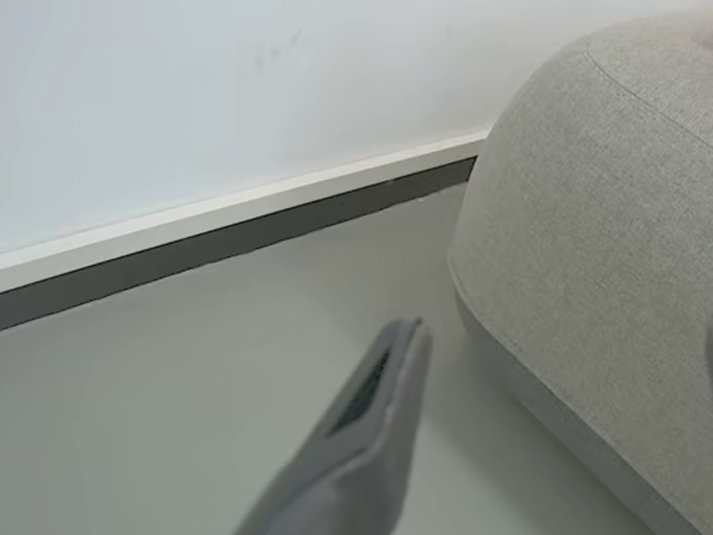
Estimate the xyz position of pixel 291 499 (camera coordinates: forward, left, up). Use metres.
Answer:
(0.080, 0.007, -0.026)

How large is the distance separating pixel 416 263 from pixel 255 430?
0.848ft

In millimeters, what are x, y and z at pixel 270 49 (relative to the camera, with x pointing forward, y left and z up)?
(595, 66, 175)

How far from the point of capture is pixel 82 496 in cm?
52.4

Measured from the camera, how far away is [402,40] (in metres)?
0.668

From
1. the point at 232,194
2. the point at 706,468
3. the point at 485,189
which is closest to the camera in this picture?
the point at 706,468

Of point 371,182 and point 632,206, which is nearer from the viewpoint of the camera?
point 632,206

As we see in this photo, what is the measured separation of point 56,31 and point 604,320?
396 mm

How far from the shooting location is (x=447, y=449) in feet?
1.906

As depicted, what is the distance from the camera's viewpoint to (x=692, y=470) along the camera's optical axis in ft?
1.328

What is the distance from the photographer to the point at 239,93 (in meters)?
0.606

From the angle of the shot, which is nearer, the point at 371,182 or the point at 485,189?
the point at 485,189

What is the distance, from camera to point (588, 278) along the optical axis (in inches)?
16.98

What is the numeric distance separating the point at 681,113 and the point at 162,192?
0.424m

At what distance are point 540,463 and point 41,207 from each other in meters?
0.435

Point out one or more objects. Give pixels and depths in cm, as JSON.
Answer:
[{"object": "dark skirting", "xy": [75, 286], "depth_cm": 63.0}]

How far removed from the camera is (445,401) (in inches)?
24.23

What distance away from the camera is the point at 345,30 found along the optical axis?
62.3cm
